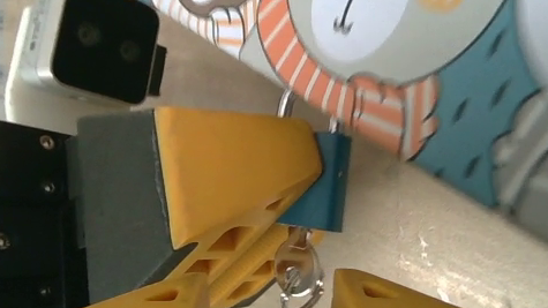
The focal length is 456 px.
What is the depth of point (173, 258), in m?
0.10
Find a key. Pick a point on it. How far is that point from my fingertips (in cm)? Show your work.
Where the fingertips would meet: at (271, 292), depth ≈ 9.4 cm
Key: at (300, 281), depth ≈ 11.9 cm
Ahead = object depth − fingertip depth = 11.9 − 9.4 = 2.5 cm
Right of the fingertips ≈ 0.8 cm
Down from the fingertips ≈ 0.6 cm
Straight-line distance = √(ahead² + right² + down²) = √(2.5² + 0.8² + 0.6²) = 2.7 cm
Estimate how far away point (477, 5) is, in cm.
6.1
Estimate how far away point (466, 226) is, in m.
0.14
